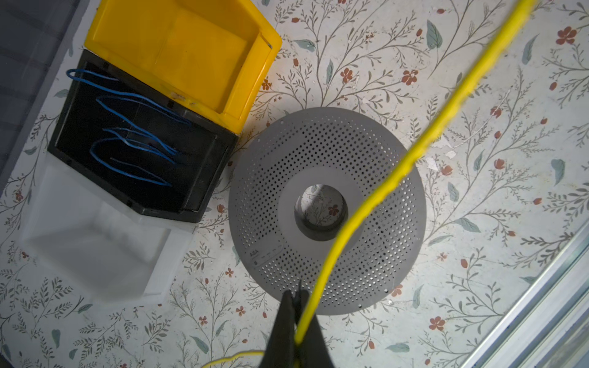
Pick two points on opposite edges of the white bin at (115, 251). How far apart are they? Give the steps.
Actual size ~ 11.5 cm
Edges: (76, 285), (118, 201)
Size in the image = sqrt((118 - 76)**2 + (285 - 201)**2) = 94 px
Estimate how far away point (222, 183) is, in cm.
29.6
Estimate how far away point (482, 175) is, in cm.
24.7
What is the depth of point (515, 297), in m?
0.248
